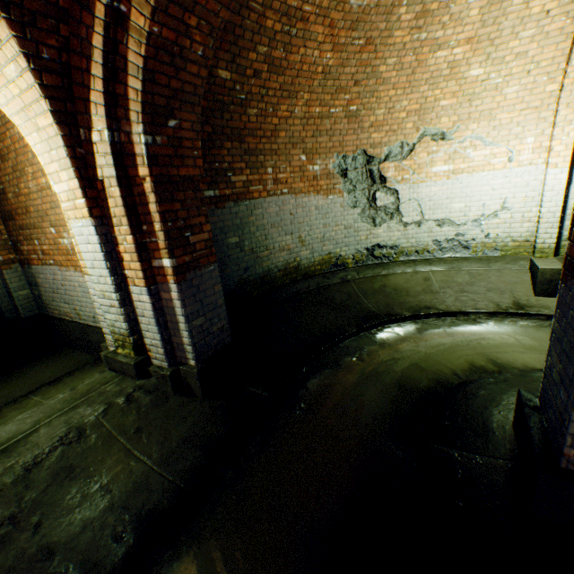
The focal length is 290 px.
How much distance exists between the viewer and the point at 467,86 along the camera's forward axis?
4867mm

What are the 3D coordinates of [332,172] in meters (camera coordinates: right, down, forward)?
(0.88, -2.21, 5.55)

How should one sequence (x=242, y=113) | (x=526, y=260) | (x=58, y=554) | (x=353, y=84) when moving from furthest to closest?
(x=526, y=260), (x=353, y=84), (x=242, y=113), (x=58, y=554)

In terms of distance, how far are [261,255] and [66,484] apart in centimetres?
379

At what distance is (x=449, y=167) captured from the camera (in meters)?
5.57

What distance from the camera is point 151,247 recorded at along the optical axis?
121 inches

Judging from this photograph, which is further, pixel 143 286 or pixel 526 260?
pixel 526 260

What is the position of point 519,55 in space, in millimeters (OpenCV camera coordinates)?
(3589, -3575, 4426)

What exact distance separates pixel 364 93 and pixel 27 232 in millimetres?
6438

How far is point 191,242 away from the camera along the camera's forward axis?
3.21 meters

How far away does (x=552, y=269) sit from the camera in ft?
15.7

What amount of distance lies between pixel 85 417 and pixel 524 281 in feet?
23.2

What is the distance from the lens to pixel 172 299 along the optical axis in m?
3.18

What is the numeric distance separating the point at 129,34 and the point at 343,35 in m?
3.18

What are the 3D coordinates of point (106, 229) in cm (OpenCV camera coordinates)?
(-193, -62, 306)

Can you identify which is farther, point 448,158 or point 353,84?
point 448,158

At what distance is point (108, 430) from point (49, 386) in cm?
213

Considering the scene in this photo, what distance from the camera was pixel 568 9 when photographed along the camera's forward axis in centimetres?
390

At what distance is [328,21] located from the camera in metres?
3.88

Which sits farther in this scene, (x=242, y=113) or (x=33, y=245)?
(x=33, y=245)

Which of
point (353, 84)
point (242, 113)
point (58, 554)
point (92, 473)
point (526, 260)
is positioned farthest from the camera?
point (526, 260)

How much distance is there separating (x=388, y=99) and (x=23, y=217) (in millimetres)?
6736

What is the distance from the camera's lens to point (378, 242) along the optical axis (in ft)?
20.4
